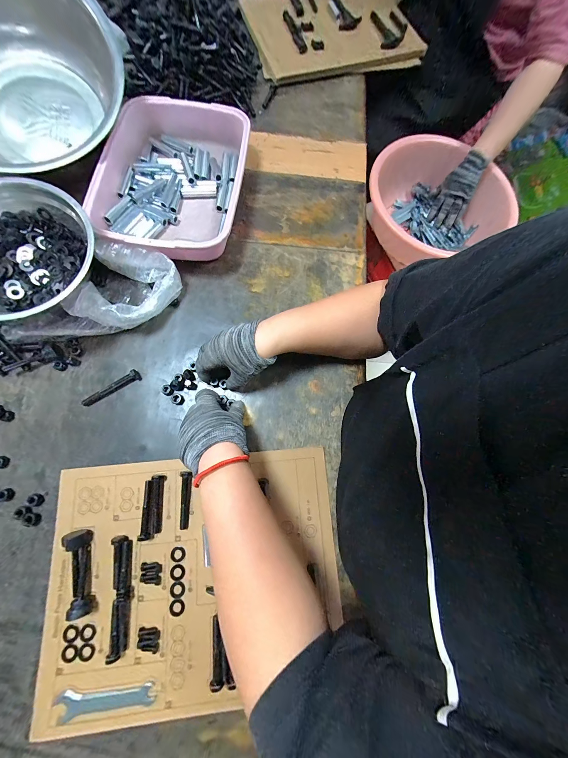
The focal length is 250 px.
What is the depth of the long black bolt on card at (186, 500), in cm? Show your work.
Opposite edges: (186, 471), (185, 530)
Real size across the line of sight ≈ 8.3 cm
Apparent size = √((186 − 185)² + (530 − 471)²) = 59 px
Distance = focal length × real size ÷ apparent size = 250 × 8.3 ÷ 59 = 35.2 cm
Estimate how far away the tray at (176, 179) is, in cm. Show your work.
Opposite edges: (211, 104), (172, 260)
Real size across the line of sight ≈ 29.4 cm
Apparent size = √((211 − 172)² + (260 − 104)²) = 161 px
Distance = focal length × real size ÷ apparent size = 250 × 29.4 ÷ 161 = 45.7 cm
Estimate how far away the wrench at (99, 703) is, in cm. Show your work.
Opposite edges: (55, 704), (154, 683)
Real size across the line of sight ≈ 12.3 cm
Apparent size = √((154 − 55)² + (704 − 683)²) = 101 px
Distance = focal length × real size ÷ apparent size = 250 × 12.3 ÷ 101 = 30.4 cm
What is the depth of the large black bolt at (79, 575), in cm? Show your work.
Opposite edges: (76, 530), (79, 619)
Real size across the line of sight ≈ 11.5 cm
Apparent size = √((79 − 76)² + (619 − 530)²) = 89 px
Distance = focal length × real size ÷ apparent size = 250 × 11.5 ÷ 89 = 32.3 cm
